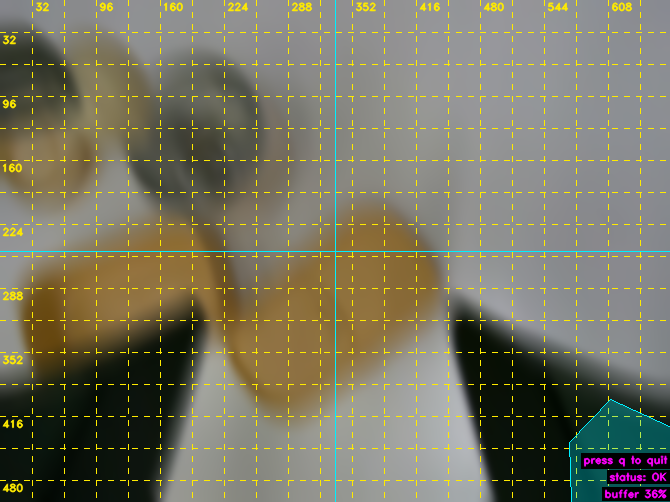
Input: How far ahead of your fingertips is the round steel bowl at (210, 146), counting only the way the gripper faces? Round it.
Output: ~9 inches.
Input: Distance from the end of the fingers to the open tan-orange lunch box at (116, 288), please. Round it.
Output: ~12 inches.
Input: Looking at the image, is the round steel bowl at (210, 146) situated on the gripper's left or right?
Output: Left.
